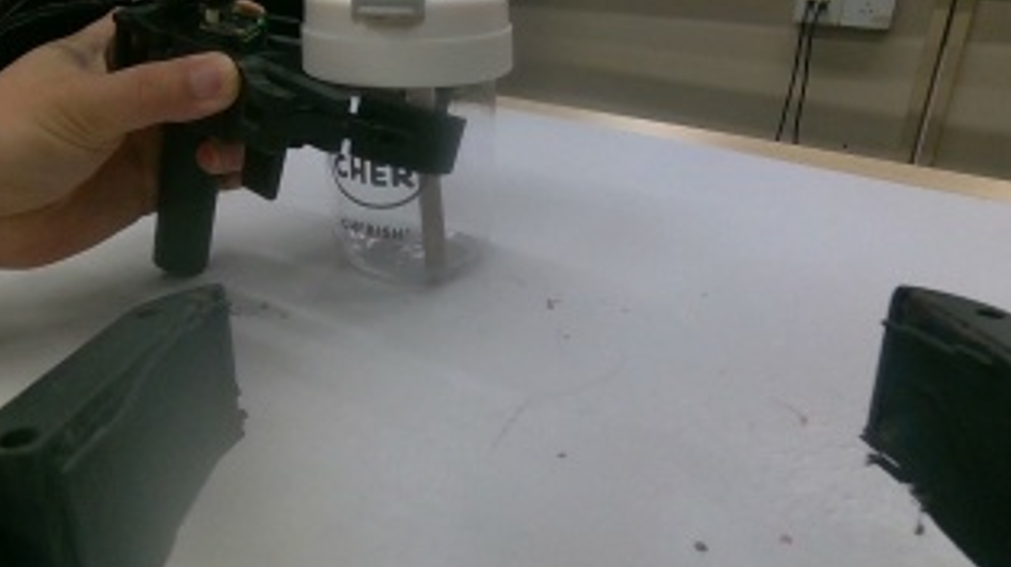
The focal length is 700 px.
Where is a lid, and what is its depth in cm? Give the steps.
Location: (397, 33)
Endpoints: (304, 33), (510, 33)
Size in pixels = 510 - 304 = 206 px
Physical size ≈ 7.7 cm
Depth = focal length * physical size / size in pixels = 700 * 7.7 / 206 = 26.2 cm
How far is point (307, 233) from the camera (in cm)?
35.1
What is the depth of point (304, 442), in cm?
21.5
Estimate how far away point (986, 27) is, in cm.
122.2
